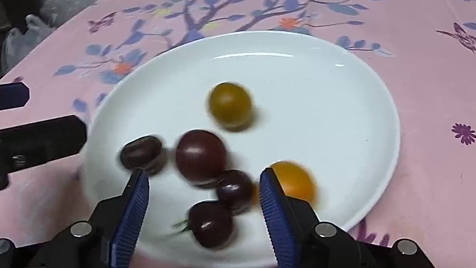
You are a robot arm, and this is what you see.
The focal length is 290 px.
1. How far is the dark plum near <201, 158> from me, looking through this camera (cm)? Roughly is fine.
18 centimeters
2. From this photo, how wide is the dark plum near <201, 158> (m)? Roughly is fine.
0.04 meters
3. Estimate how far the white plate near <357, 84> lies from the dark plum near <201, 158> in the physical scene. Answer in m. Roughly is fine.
0.15 meters
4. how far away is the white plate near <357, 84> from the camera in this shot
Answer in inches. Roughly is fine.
9 inches
